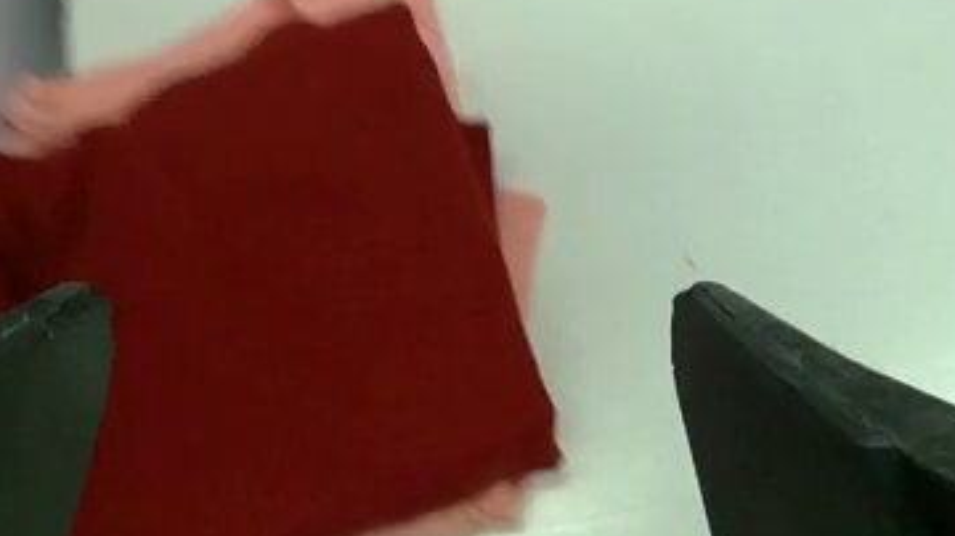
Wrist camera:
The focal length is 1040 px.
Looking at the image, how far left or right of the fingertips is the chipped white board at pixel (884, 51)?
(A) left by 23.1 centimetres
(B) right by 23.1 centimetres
B
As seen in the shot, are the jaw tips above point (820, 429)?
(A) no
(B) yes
B
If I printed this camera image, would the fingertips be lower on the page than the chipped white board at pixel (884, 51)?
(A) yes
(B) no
A
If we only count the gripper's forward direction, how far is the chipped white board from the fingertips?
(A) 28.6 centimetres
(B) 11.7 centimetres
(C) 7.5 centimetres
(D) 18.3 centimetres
A
